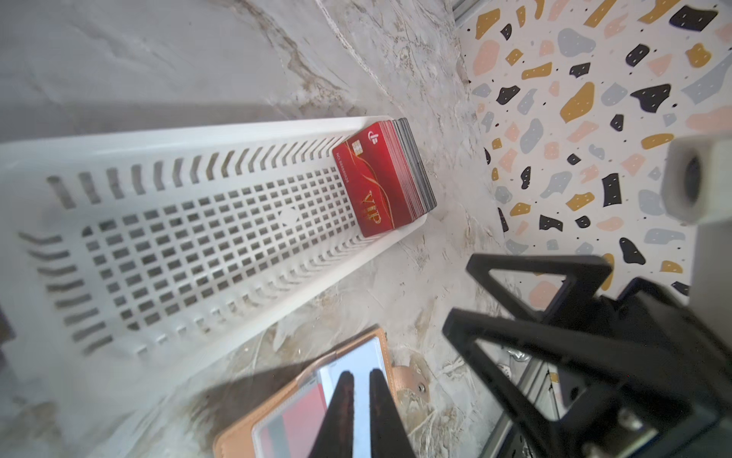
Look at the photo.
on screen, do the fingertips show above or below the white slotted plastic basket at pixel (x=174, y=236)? Below
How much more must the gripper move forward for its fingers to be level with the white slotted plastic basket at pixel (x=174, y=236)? Approximately 7.2 cm
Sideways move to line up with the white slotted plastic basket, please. Left by 11.0 cm
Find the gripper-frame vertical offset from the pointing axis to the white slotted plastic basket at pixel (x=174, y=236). Up by 2.1 cm
